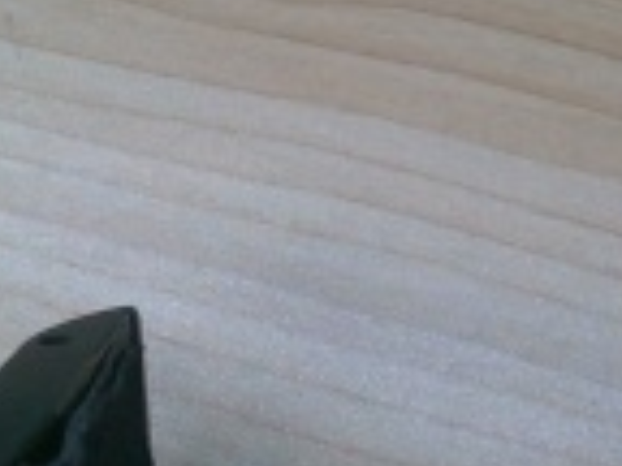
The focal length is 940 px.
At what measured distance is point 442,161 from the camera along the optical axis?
12.9cm

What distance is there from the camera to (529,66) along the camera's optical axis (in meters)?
0.138

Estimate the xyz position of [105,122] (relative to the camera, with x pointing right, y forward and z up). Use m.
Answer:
(-0.029, 0.136, 0.015)

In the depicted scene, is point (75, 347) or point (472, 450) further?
point (472, 450)

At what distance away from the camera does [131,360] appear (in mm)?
86

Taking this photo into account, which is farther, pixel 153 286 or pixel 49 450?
pixel 153 286

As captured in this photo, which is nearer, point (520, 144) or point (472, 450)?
point (472, 450)

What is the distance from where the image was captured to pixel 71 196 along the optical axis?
0.130m

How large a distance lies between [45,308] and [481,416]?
56 millimetres

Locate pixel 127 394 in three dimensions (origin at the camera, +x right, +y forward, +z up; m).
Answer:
(-0.016, 0.083, -0.014)

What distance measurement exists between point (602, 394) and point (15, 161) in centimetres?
8.4

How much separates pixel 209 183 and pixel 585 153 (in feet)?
0.170

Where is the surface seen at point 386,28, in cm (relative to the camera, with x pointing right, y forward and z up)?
(1.2, 14.4, 3.1)

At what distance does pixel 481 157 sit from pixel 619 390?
0.125 ft

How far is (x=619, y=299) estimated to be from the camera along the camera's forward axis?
11.6cm

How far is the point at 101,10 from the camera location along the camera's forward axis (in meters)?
0.149

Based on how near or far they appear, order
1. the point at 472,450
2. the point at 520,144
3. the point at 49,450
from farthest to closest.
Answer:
the point at 520,144
the point at 472,450
the point at 49,450

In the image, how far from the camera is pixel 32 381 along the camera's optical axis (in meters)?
0.076

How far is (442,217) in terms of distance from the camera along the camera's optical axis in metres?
0.124

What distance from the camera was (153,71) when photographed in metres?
0.142

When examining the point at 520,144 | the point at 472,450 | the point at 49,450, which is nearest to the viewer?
the point at 49,450

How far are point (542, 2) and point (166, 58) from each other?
0.190ft
